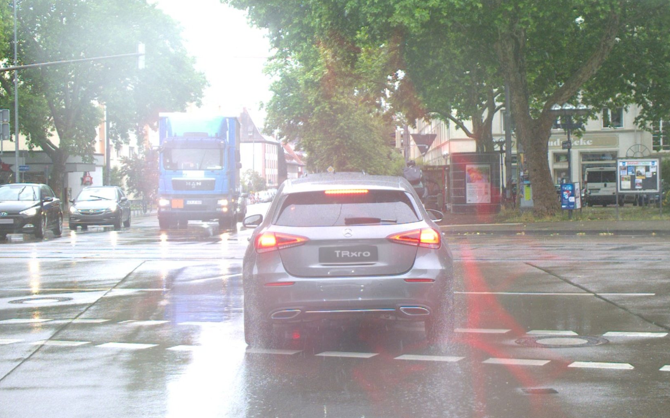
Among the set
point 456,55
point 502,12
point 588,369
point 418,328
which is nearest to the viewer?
point 588,369

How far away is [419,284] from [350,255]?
658 mm

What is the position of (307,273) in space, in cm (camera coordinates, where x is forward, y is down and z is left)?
(1105, 50, 22)

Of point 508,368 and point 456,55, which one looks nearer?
point 508,368

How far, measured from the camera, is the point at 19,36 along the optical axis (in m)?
79.4

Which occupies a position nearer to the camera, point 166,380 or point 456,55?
point 166,380

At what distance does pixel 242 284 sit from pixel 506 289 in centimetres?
208

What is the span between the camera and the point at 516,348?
1111 cm

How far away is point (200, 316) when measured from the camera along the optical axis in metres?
11.1

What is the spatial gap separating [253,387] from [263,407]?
0.58ft

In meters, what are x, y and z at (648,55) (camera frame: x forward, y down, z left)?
(54.62, -5.94, -12.19)

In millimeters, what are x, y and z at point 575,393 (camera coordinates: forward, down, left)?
(9468, 1238, -1621)

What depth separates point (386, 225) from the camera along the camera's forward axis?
436 inches

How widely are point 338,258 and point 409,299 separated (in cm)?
66

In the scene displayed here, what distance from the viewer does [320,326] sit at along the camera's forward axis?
11.2 metres

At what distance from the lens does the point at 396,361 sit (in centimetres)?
1102

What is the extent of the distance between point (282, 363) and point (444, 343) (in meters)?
1.29

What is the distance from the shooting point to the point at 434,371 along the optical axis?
1101cm

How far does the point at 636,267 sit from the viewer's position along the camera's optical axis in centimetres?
1993

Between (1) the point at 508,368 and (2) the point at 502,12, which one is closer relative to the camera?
(1) the point at 508,368

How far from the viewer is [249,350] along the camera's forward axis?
11134 millimetres

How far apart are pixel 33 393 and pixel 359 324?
277 centimetres

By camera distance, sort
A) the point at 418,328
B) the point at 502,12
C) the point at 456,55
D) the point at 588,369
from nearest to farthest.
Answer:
the point at 588,369, the point at 418,328, the point at 502,12, the point at 456,55
